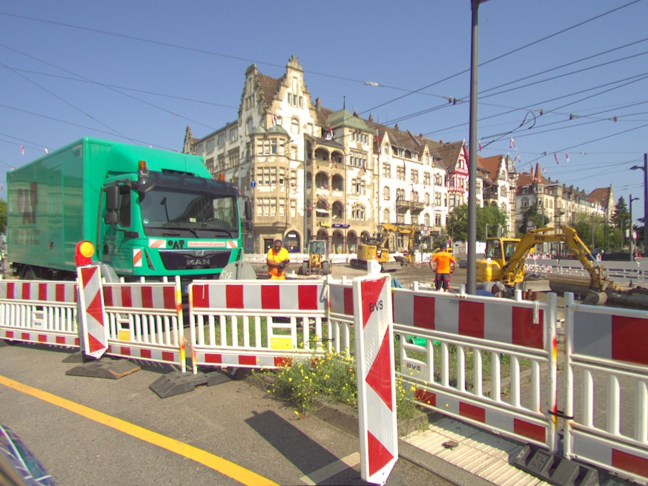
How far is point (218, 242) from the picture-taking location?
25.6ft

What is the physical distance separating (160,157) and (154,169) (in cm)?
62

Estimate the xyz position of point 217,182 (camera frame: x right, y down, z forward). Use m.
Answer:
(-2.12, -1.19, 8.10)

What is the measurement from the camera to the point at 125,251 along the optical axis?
6.72m

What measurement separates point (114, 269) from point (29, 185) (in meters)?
5.45

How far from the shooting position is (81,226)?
770 cm

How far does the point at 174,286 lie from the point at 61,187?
5.60 m

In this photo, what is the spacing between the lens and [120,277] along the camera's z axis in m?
6.79

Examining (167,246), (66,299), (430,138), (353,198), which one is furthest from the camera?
(353,198)

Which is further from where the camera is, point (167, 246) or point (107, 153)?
point (107, 153)

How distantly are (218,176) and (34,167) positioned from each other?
510 cm

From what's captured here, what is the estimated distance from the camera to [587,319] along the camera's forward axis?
1193cm

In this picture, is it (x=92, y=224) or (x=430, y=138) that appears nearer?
(x=430, y=138)

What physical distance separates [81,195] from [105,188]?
662mm

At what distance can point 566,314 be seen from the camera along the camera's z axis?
12.9m

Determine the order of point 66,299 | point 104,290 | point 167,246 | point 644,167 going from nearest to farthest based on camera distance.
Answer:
point 104,290, point 66,299, point 167,246, point 644,167

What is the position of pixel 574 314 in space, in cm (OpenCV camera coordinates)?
(818, 227, 1308)

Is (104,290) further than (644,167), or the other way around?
(644,167)

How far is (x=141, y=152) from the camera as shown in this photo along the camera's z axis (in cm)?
753

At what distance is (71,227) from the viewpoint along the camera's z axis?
812cm

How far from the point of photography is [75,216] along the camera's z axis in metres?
7.90

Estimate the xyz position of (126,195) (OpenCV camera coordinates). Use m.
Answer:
(-3.67, -0.86, 7.57)

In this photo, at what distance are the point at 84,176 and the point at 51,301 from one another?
8.74 feet
